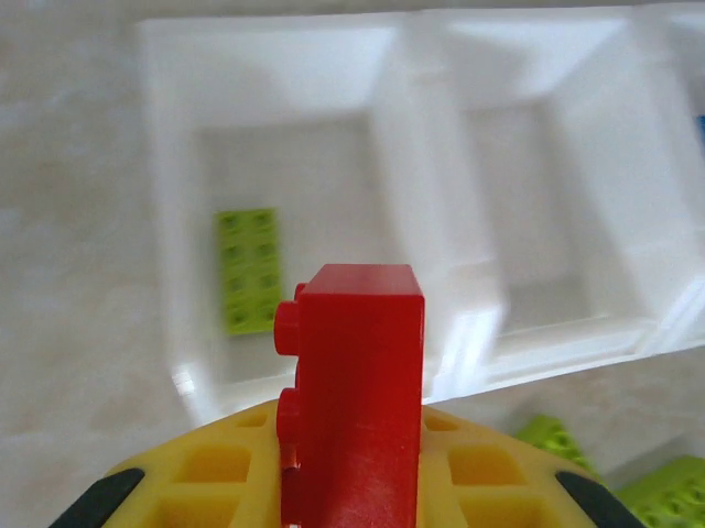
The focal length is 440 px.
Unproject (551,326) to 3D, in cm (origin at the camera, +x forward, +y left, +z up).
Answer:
(23.9, -11.4, -3.2)

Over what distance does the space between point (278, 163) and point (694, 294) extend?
226 millimetres

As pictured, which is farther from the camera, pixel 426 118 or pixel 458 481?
pixel 426 118

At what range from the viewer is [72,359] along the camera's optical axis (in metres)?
0.220

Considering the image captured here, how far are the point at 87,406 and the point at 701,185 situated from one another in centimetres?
31.9

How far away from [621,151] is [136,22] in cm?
29.0

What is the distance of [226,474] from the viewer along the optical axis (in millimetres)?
72

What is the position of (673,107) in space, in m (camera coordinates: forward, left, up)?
(0.210, -0.161, 0.079)

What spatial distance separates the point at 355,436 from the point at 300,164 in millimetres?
207

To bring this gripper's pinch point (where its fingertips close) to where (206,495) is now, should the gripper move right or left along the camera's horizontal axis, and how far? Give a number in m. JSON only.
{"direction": "left", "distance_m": 0.020}

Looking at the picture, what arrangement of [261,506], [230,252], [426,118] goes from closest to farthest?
[261,506] < [426,118] < [230,252]

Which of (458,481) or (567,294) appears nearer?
(458,481)

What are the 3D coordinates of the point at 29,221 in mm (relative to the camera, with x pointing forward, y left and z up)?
(229, 169, 25)

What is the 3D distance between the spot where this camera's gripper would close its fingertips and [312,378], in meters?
0.029

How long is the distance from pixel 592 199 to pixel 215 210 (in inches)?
8.65

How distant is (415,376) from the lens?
6.9 centimetres

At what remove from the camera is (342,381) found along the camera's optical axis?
70 mm

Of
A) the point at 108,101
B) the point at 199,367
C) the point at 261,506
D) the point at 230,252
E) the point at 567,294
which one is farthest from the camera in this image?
the point at 567,294

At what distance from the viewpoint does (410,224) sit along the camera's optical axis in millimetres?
214

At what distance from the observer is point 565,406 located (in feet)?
0.843

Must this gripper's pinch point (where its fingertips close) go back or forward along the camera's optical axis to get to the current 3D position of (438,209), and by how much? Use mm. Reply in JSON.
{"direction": "forward", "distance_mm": 89}

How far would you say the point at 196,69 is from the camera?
191mm

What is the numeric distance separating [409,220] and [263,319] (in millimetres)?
87

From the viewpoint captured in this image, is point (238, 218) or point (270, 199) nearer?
point (238, 218)

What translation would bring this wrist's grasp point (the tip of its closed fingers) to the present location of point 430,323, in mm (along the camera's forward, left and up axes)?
(113, -40, 7)

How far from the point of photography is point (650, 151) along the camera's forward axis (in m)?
0.214

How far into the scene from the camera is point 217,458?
0.071 meters
